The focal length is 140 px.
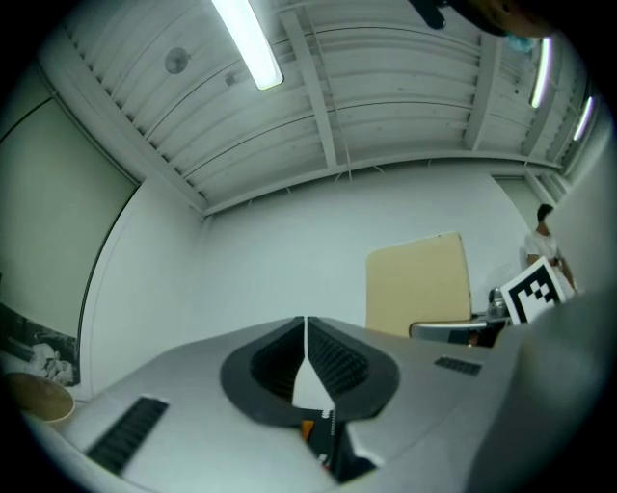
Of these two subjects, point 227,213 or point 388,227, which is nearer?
point 388,227

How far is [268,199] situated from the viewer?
5.801 feet

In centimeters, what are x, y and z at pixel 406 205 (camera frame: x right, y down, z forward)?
(96.8, -40.5, 125.2)

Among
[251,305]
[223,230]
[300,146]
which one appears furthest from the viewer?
[223,230]

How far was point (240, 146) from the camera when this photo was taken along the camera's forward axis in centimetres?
133.1

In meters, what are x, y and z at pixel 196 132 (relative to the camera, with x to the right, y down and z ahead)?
(-1.195, -1.222, 1.081)

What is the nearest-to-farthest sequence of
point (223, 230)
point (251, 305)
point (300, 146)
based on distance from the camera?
1. point (251, 305)
2. point (300, 146)
3. point (223, 230)

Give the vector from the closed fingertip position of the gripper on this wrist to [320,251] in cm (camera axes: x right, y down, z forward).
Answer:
(10.0, -0.7, 115.8)

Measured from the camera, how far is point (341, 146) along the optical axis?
1.382 meters

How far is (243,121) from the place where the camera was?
3.642 feet

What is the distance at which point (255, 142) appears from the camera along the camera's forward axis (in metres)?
1.319

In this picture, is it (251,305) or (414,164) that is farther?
(414,164)

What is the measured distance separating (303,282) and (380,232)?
2.625 feet

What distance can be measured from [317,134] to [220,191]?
1.470 m

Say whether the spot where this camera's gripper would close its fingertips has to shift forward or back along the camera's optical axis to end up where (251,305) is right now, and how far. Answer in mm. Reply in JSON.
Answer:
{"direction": "forward", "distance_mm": 1086}

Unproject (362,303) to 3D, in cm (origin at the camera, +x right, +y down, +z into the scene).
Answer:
(39.4, 42.1, 99.1)

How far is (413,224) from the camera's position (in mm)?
1154

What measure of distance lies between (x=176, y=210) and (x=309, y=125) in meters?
1.878

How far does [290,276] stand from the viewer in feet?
4.027

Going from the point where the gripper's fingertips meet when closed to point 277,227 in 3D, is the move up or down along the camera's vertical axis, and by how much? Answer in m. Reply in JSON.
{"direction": "up", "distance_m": 0.253}

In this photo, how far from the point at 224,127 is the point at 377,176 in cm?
174.9

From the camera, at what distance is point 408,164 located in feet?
4.833

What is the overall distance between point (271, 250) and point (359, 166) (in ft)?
4.302

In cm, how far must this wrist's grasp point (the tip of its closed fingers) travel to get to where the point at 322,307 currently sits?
103.3

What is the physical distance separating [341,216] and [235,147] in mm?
1379

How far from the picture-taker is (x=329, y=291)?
43.15 inches

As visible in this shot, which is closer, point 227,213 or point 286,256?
point 286,256
